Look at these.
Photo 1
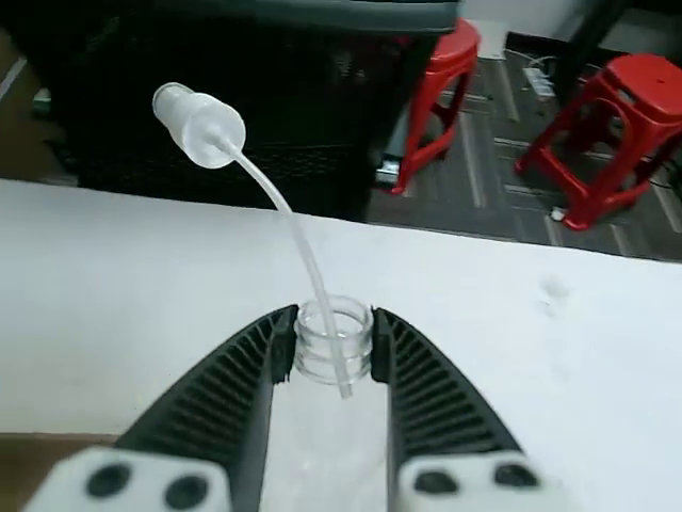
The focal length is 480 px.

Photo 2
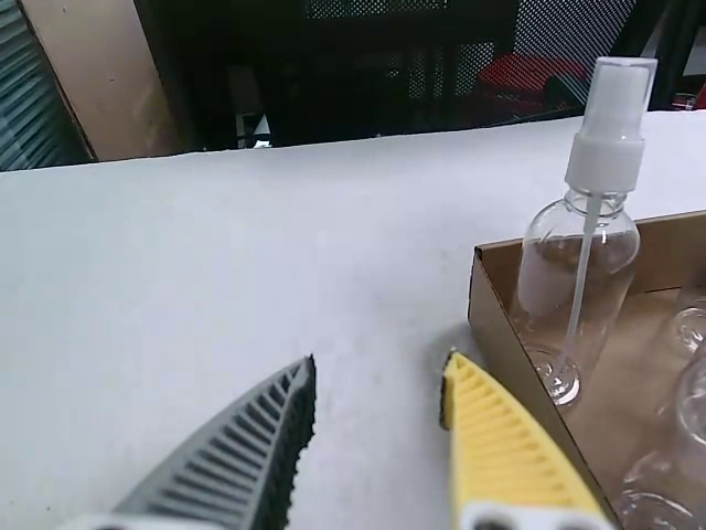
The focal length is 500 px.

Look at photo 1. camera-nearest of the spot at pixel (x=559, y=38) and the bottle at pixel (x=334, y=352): the bottle at pixel (x=334, y=352)
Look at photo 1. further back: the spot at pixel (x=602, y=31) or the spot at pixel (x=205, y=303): the spot at pixel (x=602, y=31)
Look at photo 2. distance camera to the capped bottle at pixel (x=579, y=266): 183 mm
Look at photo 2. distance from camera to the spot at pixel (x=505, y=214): 363 mm
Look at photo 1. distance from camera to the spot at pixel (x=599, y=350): 448 mm
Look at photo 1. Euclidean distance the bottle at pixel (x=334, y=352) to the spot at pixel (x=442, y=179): 1529 mm
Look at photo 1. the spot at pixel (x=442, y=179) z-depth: 1602 mm
